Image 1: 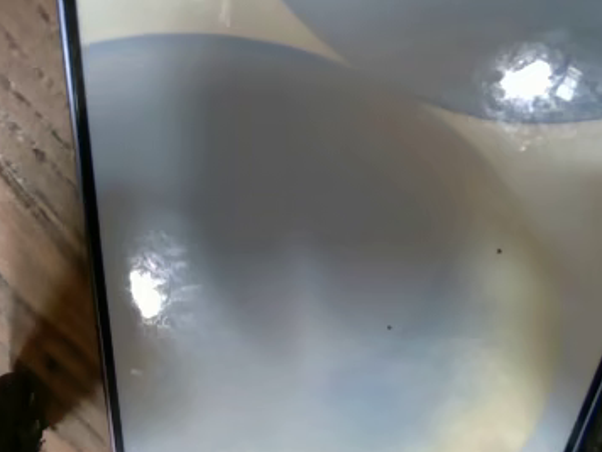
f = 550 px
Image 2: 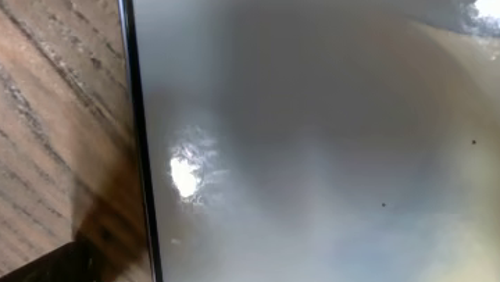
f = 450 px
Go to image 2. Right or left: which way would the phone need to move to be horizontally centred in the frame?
left
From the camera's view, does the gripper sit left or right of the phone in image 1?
left
